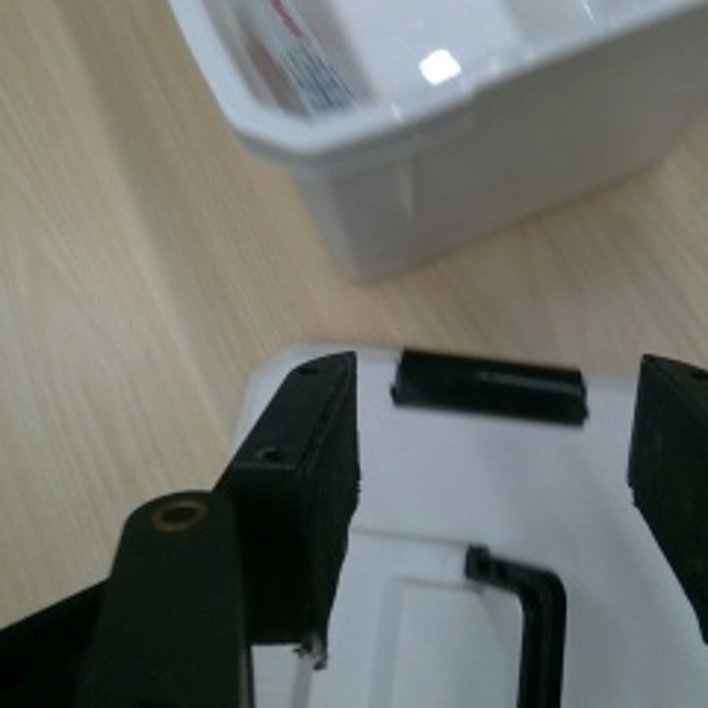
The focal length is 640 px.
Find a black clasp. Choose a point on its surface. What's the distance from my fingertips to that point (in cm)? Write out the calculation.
Where the fingertips would meet: at (483, 391), depth ≈ 11.2 cm
Black clasp: at (488, 387), depth ≈ 23.1 cm
Forward = object depth - fingertip depth = 23.1 - 11.2 = 11.9 cm
Right of the fingertips ≈ 1.1 cm
Down from the fingertips ≈ 0.6 cm
Total distance = √(forward² + right² + down²) = √(11.9² + 1.1² + 0.6²) = 12.0 cm
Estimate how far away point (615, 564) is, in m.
0.22
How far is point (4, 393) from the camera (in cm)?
25.5
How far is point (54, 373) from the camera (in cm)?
25.7
